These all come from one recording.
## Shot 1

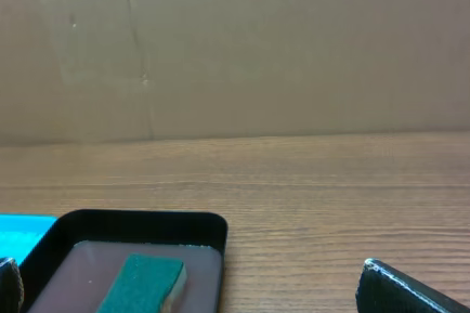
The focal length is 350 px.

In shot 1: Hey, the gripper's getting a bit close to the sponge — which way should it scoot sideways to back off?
Right.
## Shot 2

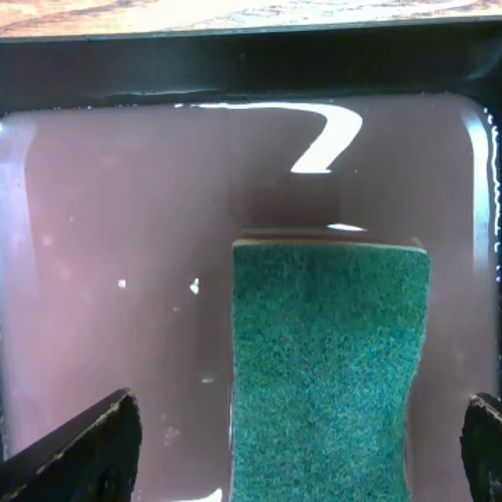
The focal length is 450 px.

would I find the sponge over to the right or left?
Right.
